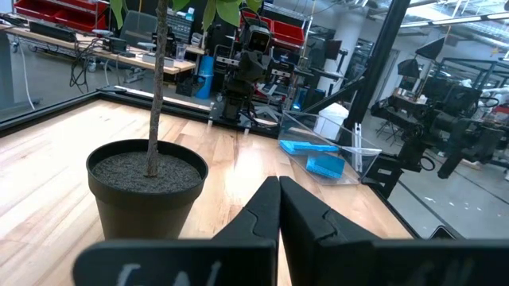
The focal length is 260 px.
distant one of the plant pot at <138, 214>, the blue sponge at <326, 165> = The blue sponge
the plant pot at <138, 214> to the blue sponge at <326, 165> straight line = 18.1 inches
